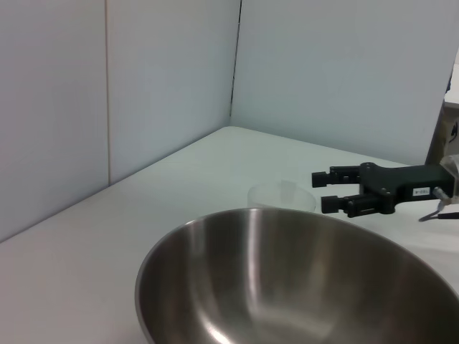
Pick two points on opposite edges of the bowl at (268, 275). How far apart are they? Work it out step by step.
Actual size ≈ 22.1 cm
Edges: (138, 276), (439, 276)
Size in pixels = 439 − 138 = 301 px
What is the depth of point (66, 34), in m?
0.476
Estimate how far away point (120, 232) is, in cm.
50.6
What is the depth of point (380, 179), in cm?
47.7
